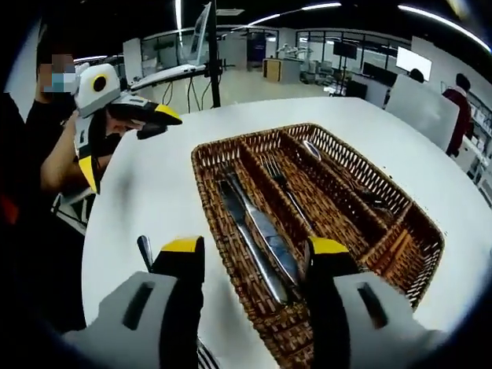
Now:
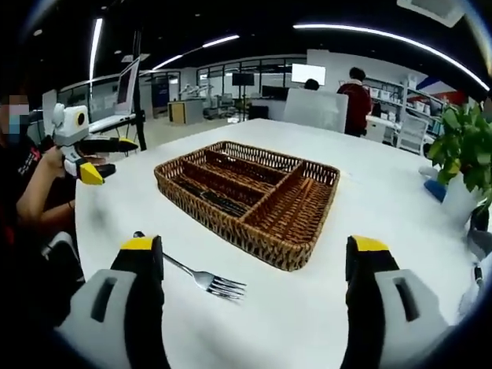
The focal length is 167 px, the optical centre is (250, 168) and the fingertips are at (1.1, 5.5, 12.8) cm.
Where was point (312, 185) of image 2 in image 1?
[406, 246]
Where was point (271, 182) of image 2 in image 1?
[360, 224]
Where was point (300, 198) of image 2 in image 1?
[382, 269]
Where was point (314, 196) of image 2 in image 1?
[399, 268]
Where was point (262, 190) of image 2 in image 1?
[341, 234]
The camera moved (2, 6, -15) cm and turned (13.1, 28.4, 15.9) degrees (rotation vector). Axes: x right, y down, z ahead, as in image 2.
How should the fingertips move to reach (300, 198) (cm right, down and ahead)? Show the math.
Same point in image 1: (382, 269)
Lens distortion: too large to triangulate
Depth ≈ 31.7 cm
Right of the camera ≈ 10.0 cm
Down from the camera ≈ 6.0 cm
Offset = (right, down, depth) - fingertips = (10.0, 6.0, 31.7) - (1.1, 5.5, 12.8) = (8.9, 0.5, 18.9) cm
Between the fingers? no
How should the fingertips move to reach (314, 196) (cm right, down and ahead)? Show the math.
Same point in image 1: (399, 268)
Lens distortion: too large to triangulate
Depth ≈ 32.6 cm
Right of the camera ≈ 13.4 cm
Down from the camera ≈ 5.8 cm
Offset = (right, down, depth) - fingertips = (13.4, 5.8, 32.6) - (1.1, 5.5, 12.8) = (12.3, 0.3, 19.8) cm
Between the fingers? no
